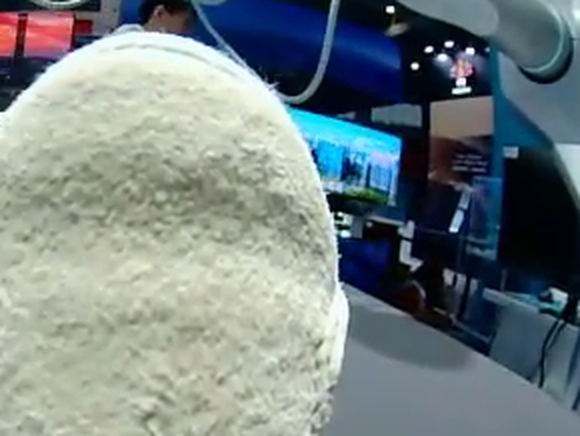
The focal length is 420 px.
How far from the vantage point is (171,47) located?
0.073 m

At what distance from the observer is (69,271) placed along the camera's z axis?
53mm

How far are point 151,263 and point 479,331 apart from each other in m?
2.618

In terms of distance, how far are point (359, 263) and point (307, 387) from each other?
3.046 meters

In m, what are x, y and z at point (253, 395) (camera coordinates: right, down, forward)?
(-0.005, 0.026, 0.059)

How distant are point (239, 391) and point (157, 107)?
0.150ft

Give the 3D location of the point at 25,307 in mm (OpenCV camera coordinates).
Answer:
(-36, 11, 49)

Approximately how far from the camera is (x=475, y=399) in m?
0.264

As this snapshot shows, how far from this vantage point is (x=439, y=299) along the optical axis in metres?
3.509

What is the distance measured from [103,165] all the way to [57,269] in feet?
0.056

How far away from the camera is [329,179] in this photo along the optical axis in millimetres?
2827

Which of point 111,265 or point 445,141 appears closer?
point 111,265

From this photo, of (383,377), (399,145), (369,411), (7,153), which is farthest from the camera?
(399,145)

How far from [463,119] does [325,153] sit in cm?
205.3

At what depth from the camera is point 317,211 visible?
7.7 cm

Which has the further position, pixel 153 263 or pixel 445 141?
pixel 445 141

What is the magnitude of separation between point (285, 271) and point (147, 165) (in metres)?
0.027

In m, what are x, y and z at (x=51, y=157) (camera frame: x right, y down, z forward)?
(-0.035, -0.011, 0.056)

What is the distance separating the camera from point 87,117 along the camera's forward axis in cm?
6.0

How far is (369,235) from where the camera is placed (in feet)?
10.388

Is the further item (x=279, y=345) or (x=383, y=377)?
(x=383, y=377)

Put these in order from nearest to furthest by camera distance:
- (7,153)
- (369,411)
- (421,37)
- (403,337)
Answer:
(7,153)
(369,411)
(403,337)
(421,37)

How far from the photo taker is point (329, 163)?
9.239 ft
